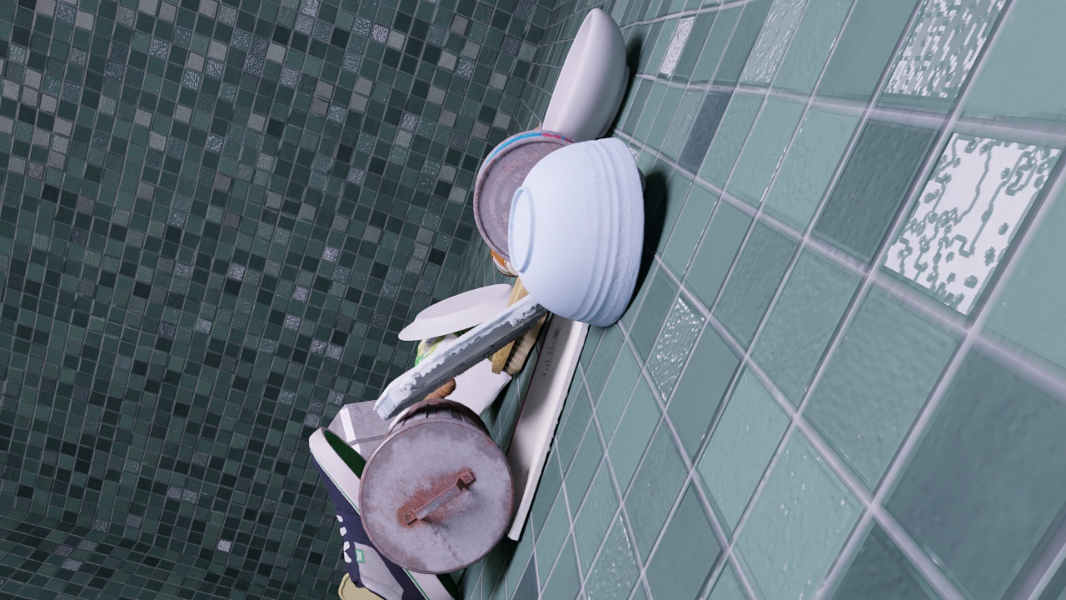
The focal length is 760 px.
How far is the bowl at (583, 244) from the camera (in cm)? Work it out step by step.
Edge pixels: (602, 138), (601, 327)
Real size ≈ 15.0 cm
Apparent size = √((602 - 601)² + (327 - 138)²) = 189 px
Depth = focal length × real size / apparent size = 760 × 15.0 / 189 = 60.3 cm
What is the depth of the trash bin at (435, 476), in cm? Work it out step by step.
Edge pixels: (435, 399), (435, 575)
Real size ≈ 16.6 cm
Apparent size = 575 - 399 = 176 px
Depth = focal length × real size / apparent size = 760 × 16.6 / 176 = 71.7 cm
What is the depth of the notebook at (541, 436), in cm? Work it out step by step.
Edge pixels: (577, 322), (508, 536)
Real size ≈ 21.5 cm
Apparent size = √((577 - 508)² + (536 - 322)²) = 225 px
Depth = focal length × real size / apparent size = 760 × 21.5 / 225 = 72.6 cm
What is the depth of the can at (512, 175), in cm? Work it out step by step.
Edge pixels: (555, 132), (490, 248)
Real size ≈ 13.1 cm
Apparent size = √((555 - 490)² + (248 - 132)²) = 133 px
Depth = focal length × real size / apparent size = 760 × 13.1 / 133 = 74.9 cm
